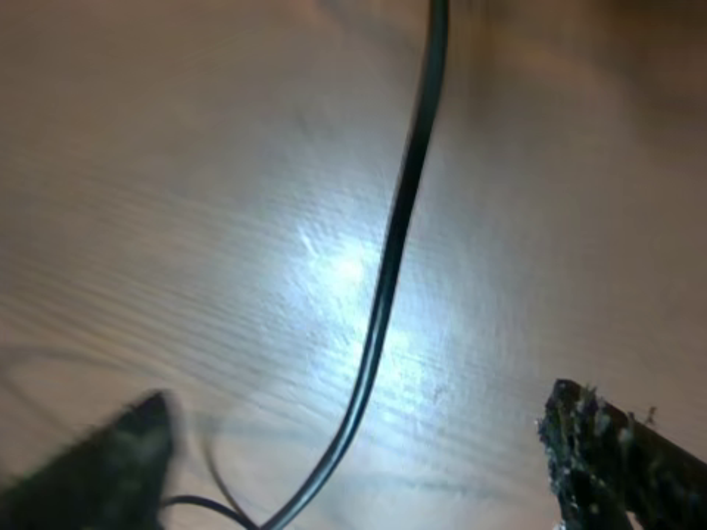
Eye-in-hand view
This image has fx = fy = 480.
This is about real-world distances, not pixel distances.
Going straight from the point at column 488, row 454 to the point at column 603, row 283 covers 10cm.
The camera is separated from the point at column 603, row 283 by 18cm.
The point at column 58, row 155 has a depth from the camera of 21cm.
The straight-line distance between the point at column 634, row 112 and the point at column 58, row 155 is 23cm.
